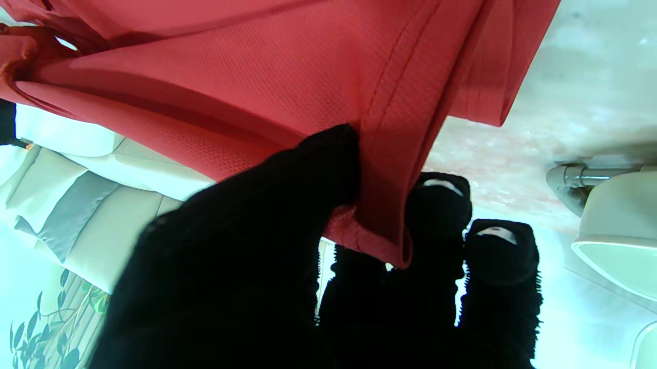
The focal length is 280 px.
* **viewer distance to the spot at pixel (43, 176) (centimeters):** 72.7
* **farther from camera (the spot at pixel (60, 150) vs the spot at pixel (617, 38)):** spot at pixel (60, 150)
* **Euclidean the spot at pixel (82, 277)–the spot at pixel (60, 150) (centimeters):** 37.5
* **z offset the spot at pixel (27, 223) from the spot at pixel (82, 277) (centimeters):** 9.6
